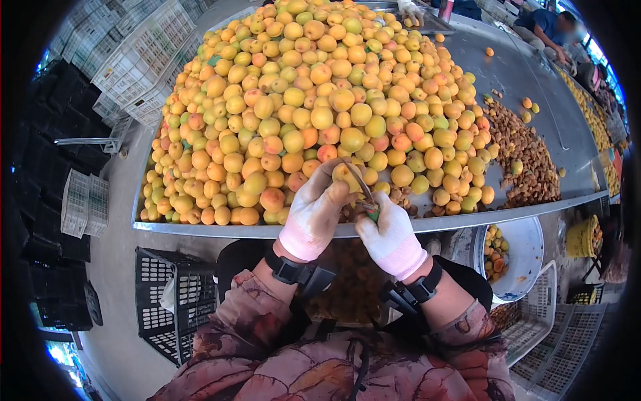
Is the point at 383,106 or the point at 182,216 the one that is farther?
the point at 182,216

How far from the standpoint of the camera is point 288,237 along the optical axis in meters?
0.27

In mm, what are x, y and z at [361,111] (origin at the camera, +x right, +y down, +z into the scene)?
(69, -159, 353)

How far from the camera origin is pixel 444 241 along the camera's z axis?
71.9 centimetres

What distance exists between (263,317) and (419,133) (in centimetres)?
42.3

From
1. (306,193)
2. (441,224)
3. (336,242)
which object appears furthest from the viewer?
(336,242)

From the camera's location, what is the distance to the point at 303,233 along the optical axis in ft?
0.82

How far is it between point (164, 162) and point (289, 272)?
0.51 meters

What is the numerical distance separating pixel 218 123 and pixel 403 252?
0.43m

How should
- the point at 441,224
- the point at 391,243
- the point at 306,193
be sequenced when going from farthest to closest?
the point at 441,224 → the point at 306,193 → the point at 391,243

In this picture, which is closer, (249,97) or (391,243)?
(391,243)

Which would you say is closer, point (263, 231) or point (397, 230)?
point (397, 230)

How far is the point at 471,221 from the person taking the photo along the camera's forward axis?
0.33m

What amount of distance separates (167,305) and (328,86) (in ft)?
2.89

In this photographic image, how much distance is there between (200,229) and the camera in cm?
39.4

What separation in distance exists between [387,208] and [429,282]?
0.12 meters

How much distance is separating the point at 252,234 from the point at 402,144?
0.35m

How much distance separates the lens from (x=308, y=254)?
0.891ft

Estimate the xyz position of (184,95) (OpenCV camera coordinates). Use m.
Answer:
(-0.383, -0.278, 0.415)

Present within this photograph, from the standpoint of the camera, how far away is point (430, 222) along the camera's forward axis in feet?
1.14

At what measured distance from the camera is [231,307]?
25.4 cm

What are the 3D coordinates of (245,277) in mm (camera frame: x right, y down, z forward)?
(-117, 119, 275)

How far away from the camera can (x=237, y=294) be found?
0.839 ft
